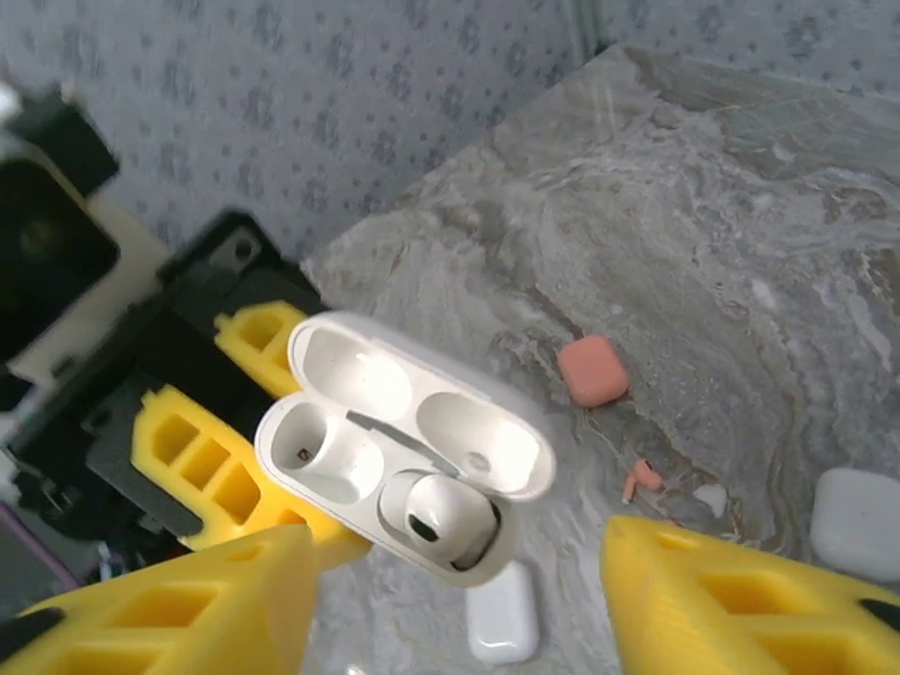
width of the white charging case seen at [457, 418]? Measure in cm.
5.2 cm

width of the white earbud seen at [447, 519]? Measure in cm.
1.6 cm

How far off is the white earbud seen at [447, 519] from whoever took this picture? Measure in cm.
10.3 cm

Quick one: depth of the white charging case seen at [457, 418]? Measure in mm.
109 mm

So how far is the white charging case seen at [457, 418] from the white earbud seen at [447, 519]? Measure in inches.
0.8 in

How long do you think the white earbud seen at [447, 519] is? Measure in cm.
2.4 cm

